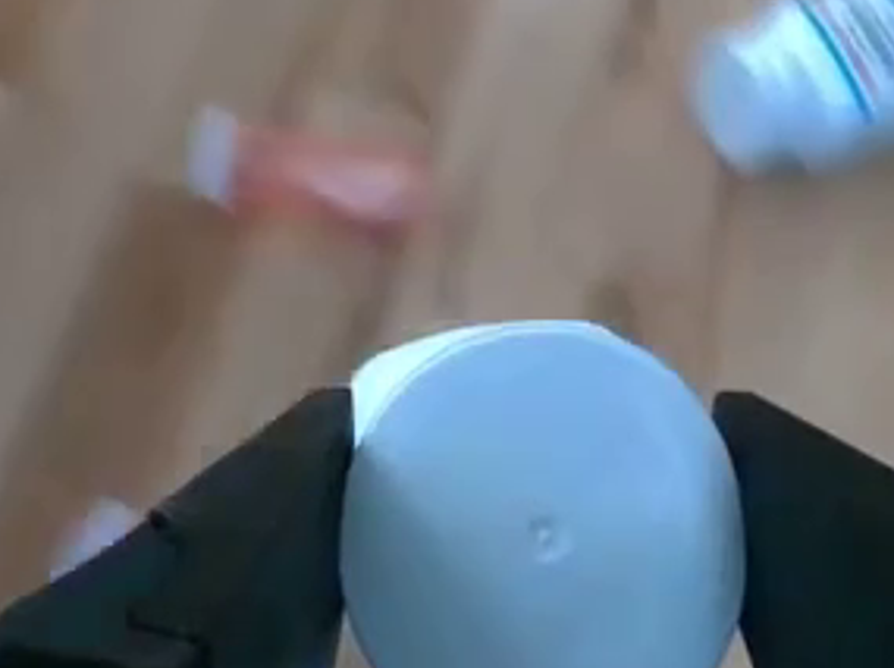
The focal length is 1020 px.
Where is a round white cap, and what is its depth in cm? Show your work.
Location: (537, 522)
Opposite edges: (343, 545), (741, 545)
Size in pixels = 741 - 343 = 398 px
True size ~ 3.6 cm
Depth = focal length * true size / size in pixels = 1020 * 3.6 / 398 = 9.2 cm
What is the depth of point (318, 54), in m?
0.334
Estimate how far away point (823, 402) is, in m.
0.305
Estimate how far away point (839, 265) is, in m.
0.325
